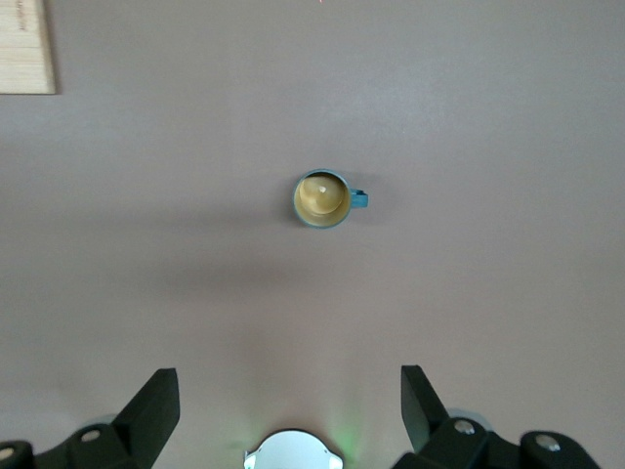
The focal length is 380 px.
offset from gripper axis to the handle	right by 0.083 meters / up by 0.069 meters
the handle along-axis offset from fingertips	0.433 meters
